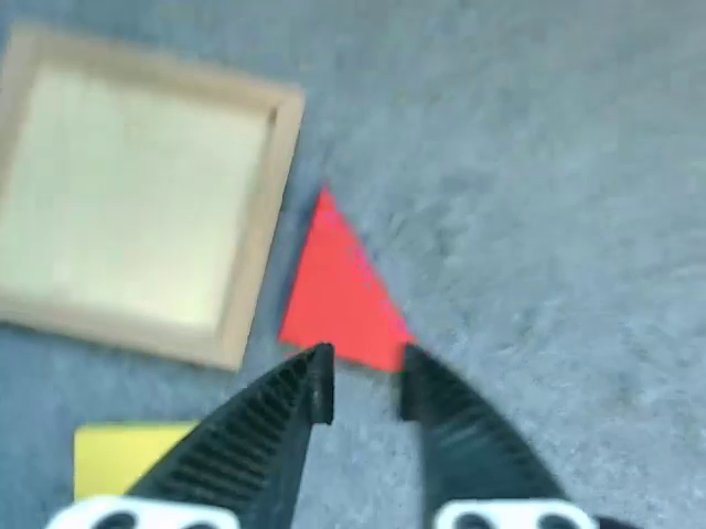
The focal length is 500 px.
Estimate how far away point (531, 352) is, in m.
0.223
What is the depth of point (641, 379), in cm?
22.8
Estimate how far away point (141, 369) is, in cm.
20.7
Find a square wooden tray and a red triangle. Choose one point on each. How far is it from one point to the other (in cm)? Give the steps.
Square wooden tray: at (146, 162), depth: about 20.8 cm
Red triangle: at (342, 305), depth: about 21.0 cm
Offset in the image plane: about 10.1 cm
Depth offset = 21.0 - 20.8 = 0.2 cm
Straight-line distance = sqrt(offset in the image plane^2 + depth offset^2) = sqrt(10.1^2 + 0.2^2) = 10.1 cm
